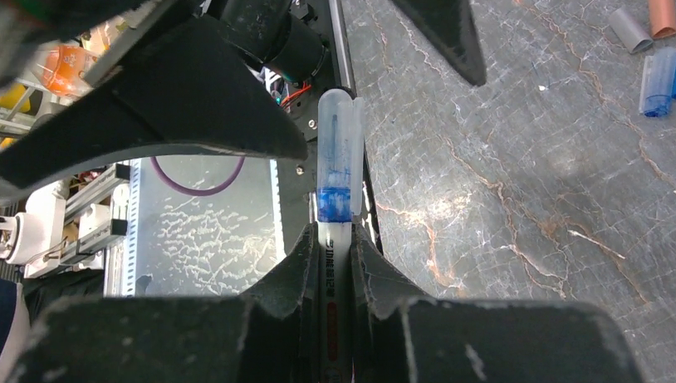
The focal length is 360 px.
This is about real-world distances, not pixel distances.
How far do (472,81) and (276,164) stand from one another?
33.0cm

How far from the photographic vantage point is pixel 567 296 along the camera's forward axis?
0.237 m

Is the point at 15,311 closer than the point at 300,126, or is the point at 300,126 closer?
the point at 300,126

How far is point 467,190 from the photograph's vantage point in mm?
290

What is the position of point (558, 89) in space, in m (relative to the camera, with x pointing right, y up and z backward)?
(0.163, 0.076, -0.262)

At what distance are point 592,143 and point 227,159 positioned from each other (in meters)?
0.415

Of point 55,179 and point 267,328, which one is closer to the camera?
point 267,328

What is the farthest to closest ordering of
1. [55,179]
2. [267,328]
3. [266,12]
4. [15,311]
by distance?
[15,311]
[266,12]
[55,179]
[267,328]

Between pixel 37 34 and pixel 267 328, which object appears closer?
pixel 267 328

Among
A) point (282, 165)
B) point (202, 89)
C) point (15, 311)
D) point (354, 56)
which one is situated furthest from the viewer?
point (15, 311)

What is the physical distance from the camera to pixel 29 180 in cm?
9.4

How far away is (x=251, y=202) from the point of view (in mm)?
449

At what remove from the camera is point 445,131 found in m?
0.311

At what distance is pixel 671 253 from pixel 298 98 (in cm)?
35.3

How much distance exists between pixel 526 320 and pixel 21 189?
0.389 ft

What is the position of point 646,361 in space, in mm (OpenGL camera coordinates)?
(26, -15, -30)

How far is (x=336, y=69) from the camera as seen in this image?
1.286 ft

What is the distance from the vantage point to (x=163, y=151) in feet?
0.433

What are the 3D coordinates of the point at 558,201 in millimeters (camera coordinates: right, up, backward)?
(155, -7, -249)

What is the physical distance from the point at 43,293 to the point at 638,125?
3.407 ft

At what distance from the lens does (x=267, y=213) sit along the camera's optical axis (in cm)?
42.6

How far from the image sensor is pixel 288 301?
72mm

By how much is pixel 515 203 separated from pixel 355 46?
241mm
